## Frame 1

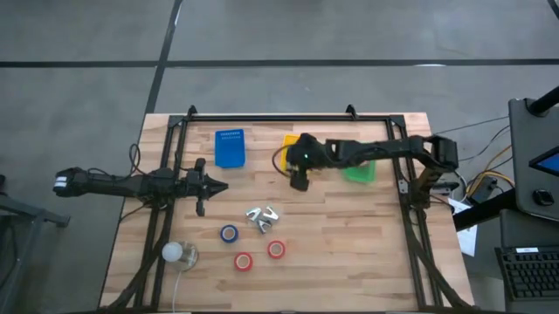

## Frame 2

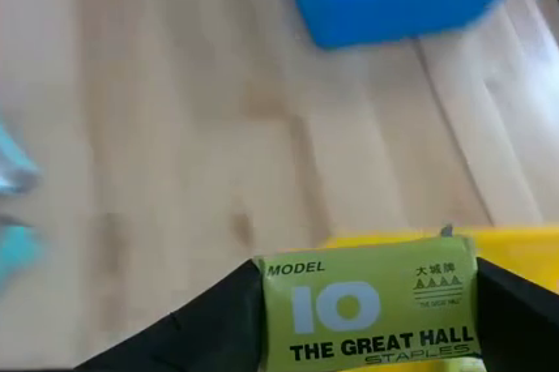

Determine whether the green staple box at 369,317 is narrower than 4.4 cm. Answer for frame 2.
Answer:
Yes
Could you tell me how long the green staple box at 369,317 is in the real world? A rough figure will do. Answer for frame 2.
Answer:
It measures roughly 5 cm.
